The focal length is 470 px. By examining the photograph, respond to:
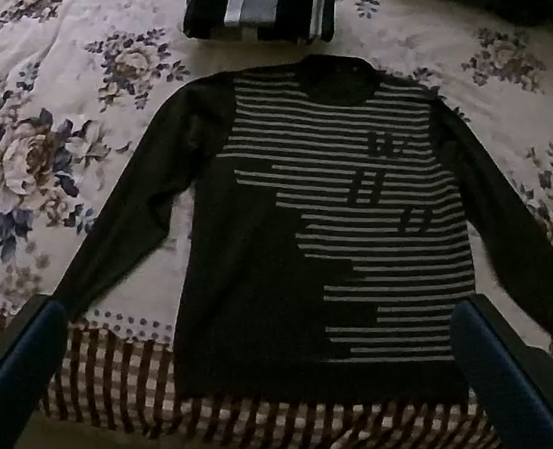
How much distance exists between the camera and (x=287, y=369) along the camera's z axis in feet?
2.223

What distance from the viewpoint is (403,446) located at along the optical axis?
2.203ft

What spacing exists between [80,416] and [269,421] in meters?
0.308

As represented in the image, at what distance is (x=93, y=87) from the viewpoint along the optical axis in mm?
848

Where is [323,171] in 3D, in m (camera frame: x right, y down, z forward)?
(0.082, -0.091, 0.802)

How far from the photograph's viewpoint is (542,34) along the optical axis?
0.976m

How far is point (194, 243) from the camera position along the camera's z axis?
0.739m

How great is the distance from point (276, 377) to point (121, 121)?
0.528m

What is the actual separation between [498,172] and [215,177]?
52.5 centimetres

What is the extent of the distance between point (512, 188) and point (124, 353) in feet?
2.409

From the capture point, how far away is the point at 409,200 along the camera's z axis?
0.790m

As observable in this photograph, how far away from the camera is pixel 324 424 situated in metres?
0.658

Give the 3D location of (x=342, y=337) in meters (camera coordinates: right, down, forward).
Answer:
(0.102, 0.175, 0.700)

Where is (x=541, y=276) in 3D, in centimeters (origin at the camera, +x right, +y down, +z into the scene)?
(47.7, 10.6, 74.4)

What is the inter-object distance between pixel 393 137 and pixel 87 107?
0.586 m

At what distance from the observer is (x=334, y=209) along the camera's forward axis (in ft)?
2.550

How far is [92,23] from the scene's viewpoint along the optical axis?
0.905 m

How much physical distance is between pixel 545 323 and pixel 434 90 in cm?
50.6
